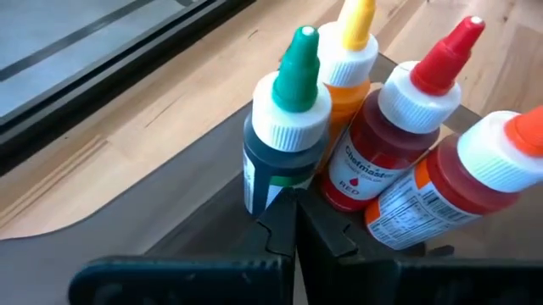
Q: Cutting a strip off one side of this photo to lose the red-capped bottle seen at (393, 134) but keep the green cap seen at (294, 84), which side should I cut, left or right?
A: right
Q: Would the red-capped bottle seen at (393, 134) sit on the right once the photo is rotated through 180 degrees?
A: no
